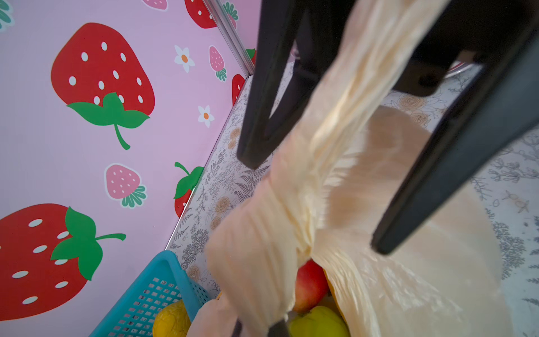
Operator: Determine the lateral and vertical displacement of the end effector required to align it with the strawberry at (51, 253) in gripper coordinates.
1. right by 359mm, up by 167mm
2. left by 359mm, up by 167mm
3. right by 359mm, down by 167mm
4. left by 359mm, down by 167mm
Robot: 4.
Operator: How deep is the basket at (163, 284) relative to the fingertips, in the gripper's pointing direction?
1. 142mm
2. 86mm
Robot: 1.
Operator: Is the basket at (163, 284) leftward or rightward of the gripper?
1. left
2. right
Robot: 1.
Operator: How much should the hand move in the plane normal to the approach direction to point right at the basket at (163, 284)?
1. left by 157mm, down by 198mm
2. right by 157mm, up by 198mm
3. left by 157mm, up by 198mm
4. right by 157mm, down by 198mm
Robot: 1.
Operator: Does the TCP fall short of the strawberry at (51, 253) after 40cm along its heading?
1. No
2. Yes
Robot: 1.
